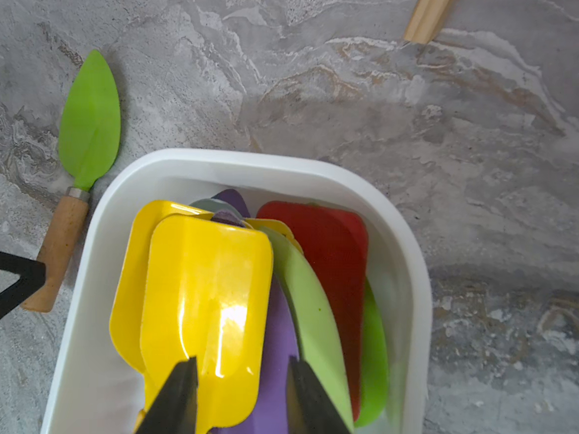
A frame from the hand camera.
Suppose the camera were aimed squarely at the light green blade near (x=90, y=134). Which way, left or right, should it pan to center the purple shovel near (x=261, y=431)?
Options: right | left
right
With the camera's leftward direction counted as positive, is the sideways correction the gripper needs to line up with the light green blade positive or negative?
Options: negative | positive
positive
